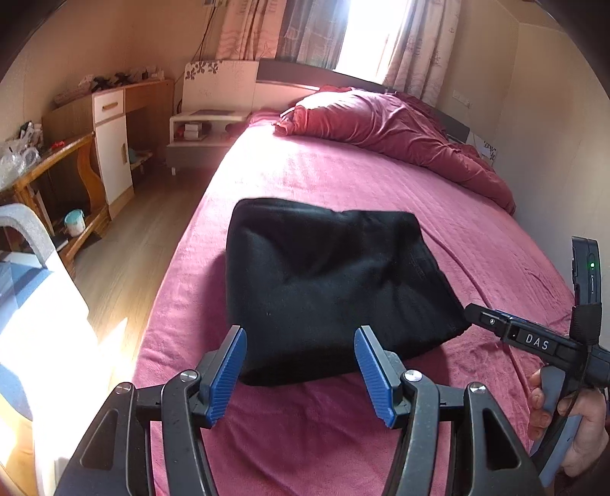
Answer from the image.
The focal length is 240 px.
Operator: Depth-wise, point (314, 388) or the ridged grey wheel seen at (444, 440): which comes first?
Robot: ridged grey wheel not visible
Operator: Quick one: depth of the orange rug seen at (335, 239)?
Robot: not in frame
